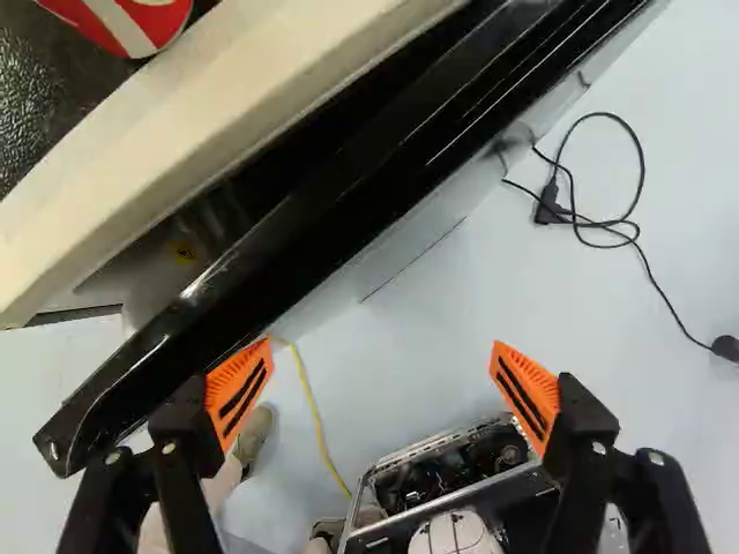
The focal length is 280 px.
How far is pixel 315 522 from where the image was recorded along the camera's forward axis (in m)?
1.006

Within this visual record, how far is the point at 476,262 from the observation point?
890mm

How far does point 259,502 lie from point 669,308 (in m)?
1.557

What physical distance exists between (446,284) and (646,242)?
61.7 cm

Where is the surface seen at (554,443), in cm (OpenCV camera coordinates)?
(7.3, 6.5, 11.5)

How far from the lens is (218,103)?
4.89 inches

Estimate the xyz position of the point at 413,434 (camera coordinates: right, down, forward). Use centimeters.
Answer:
(11.6, 49.7, 94.5)

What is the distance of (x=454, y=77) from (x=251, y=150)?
110mm

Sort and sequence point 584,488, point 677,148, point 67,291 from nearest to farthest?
point 584,488 < point 67,291 < point 677,148

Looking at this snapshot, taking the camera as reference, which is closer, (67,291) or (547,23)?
(547,23)

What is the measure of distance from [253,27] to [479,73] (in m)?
0.110

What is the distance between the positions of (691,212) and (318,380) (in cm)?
129.9

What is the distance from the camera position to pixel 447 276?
901 mm

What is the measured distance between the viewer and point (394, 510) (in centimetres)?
79.6

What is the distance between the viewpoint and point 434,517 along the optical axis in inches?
22.87

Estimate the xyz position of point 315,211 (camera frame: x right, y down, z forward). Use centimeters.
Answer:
(-3.4, -4.2, 14.8)

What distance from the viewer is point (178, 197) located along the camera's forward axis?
147mm

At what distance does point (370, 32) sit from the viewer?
0.390 ft

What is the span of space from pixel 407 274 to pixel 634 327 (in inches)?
28.70

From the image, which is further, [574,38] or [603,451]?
[574,38]

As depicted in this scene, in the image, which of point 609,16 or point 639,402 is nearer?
point 609,16

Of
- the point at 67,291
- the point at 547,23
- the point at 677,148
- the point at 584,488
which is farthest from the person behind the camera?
the point at 677,148

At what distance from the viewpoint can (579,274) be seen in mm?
858
